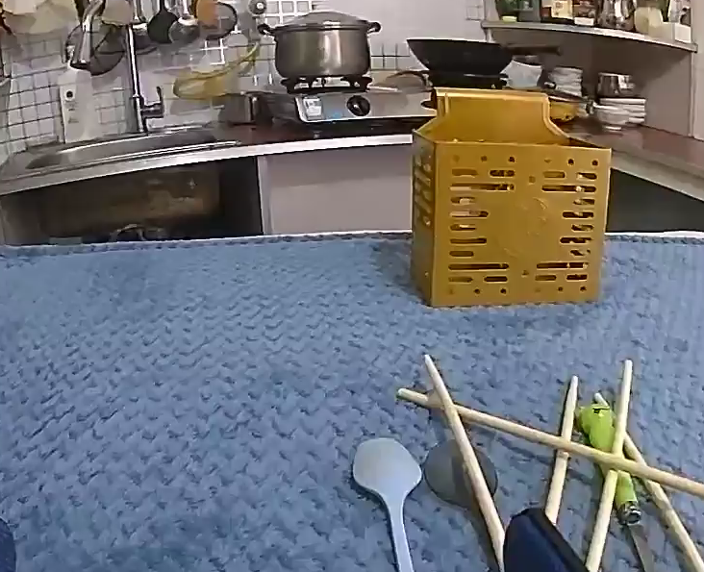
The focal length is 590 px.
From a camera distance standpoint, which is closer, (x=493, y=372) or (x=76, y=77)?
(x=493, y=372)

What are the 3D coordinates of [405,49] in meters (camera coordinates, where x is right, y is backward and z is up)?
(0.194, -1.841, 0.774)

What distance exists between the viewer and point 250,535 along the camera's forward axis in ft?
0.78

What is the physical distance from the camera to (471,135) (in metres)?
0.49

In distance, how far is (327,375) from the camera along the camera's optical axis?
367mm

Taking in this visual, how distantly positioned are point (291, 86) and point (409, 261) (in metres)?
1.01

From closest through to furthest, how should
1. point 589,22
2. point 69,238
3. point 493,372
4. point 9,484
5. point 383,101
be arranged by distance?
point 9,484
point 493,372
point 69,238
point 383,101
point 589,22

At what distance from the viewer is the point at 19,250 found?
1.969 feet

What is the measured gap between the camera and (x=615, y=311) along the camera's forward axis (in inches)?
18.01

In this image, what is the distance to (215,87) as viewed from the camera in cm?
162.1

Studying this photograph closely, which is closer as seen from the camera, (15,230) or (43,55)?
(15,230)

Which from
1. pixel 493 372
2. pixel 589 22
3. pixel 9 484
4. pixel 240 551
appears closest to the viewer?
pixel 240 551

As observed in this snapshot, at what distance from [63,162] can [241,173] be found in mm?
417

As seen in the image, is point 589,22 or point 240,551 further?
point 589,22

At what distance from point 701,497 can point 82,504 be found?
29.6 cm

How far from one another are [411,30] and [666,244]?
144.3cm

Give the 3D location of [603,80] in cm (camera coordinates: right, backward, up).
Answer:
(89.9, -187.3, 73.0)

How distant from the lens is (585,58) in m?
2.03

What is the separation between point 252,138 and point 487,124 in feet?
2.88

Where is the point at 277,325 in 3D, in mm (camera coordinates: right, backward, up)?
(-54, -430, -28)

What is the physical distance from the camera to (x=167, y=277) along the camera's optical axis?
1.720ft

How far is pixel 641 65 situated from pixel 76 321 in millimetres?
2076

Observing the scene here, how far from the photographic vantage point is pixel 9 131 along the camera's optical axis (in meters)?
1.48
